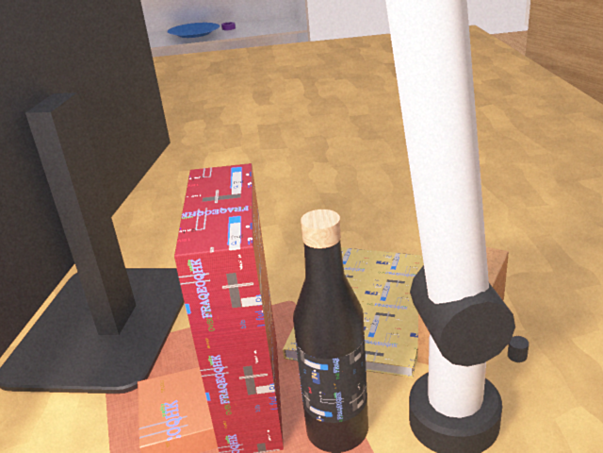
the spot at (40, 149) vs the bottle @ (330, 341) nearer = bottle @ (330, 341)
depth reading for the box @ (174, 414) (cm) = 59
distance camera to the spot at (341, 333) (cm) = 50
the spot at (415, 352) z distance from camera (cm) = 65
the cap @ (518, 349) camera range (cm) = 64
